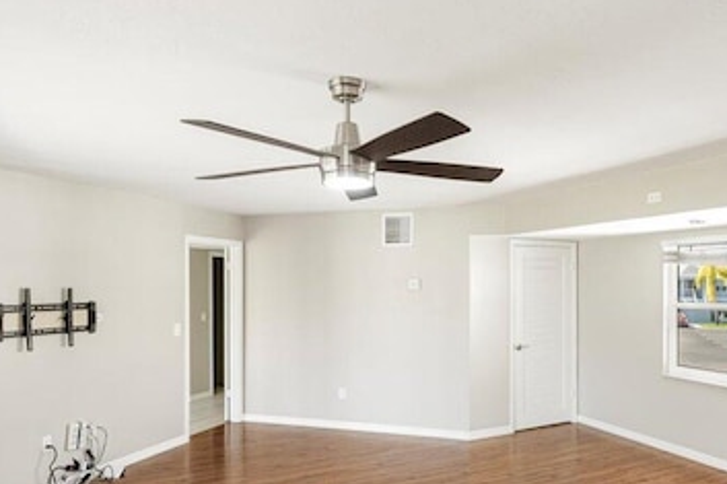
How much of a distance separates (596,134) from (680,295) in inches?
114

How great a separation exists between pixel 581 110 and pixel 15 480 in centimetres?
461

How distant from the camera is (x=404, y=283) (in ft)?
20.5

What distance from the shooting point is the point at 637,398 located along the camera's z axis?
18.1ft

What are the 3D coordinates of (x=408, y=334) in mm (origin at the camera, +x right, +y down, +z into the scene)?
(507, 992, 6189)

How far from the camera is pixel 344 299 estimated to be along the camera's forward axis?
6512mm

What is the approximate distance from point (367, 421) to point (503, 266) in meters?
2.24

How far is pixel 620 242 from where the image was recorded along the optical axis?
18.9 feet

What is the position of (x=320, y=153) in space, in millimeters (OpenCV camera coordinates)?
(-153, -343, 2391)

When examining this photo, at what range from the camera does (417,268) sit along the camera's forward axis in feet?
20.3

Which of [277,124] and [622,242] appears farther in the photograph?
[622,242]

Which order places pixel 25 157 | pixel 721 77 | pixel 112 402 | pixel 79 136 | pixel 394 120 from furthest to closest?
pixel 112 402 → pixel 25 157 → pixel 79 136 → pixel 394 120 → pixel 721 77

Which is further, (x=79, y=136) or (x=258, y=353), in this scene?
(x=258, y=353)

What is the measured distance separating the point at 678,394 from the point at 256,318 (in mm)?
4588

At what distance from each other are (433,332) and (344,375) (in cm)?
114

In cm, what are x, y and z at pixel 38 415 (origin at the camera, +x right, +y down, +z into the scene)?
(-238, 131, 475)

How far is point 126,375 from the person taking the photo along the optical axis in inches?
217

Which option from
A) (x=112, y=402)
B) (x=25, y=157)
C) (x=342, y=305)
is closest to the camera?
(x=25, y=157)

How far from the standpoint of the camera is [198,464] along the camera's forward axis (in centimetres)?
543

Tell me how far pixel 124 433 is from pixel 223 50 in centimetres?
433

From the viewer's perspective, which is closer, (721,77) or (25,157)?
(721,77)

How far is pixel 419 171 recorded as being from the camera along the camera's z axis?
2.70 m

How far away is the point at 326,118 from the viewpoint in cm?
291
